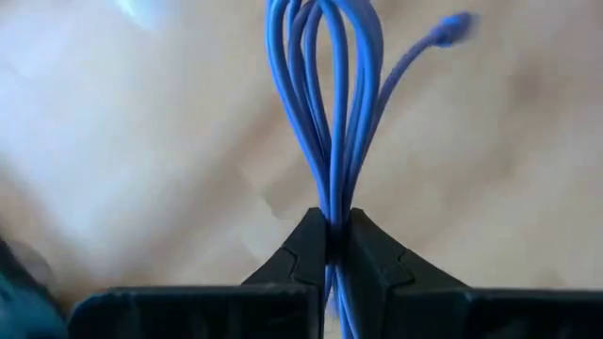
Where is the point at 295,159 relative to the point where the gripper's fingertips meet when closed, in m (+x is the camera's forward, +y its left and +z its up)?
(0.146, 0.017, 0.030)

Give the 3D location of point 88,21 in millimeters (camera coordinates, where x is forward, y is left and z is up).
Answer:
(277, 198, 139)

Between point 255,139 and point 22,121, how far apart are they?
8.86 inches

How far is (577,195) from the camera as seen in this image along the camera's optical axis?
232mm

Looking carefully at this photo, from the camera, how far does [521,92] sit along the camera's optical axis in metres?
0.24

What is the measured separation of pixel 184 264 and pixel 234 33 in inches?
8.07

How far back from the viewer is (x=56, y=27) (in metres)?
0.28

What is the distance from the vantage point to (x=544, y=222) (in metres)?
0.23

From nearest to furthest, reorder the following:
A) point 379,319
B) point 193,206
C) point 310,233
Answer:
point 379,319
point 310,233
point 193,206

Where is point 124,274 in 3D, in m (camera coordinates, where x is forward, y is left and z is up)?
(0.270, 0.160, -0.091)

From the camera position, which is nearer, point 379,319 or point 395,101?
point 379,319

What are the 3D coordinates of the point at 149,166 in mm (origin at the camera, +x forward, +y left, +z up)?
(269, 137, 5)

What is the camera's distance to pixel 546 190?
23.4 cm

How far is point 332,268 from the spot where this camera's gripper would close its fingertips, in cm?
1.7

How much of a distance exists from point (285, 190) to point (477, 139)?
159mm

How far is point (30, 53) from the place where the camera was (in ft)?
0.93

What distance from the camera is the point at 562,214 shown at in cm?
23.3

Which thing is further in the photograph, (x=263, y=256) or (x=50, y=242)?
(x=50, y=242)

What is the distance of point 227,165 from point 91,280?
16.4cm

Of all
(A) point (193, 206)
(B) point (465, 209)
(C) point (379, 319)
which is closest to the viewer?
(C) point (379, 319)

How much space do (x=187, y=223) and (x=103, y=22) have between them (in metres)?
0.20

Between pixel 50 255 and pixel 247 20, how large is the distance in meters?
0.28

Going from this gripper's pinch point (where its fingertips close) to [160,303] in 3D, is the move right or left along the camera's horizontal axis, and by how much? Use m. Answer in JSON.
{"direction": "left", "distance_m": 0.026}

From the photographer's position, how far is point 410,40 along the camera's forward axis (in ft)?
0.81

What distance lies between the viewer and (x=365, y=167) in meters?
0.25

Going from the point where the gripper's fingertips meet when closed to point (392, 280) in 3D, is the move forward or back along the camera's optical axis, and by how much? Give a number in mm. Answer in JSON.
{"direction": "back", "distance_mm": 50}

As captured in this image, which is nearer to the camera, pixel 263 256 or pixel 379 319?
pixel 379 319
